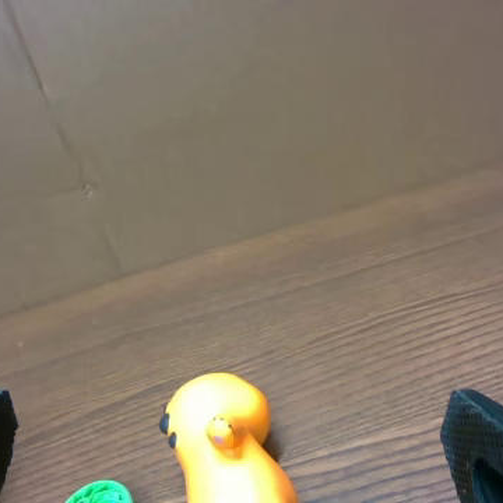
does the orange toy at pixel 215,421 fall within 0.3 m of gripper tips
yes
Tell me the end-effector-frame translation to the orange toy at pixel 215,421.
left by 0.004 m, down by 0.116 m, forward by 0.113 m
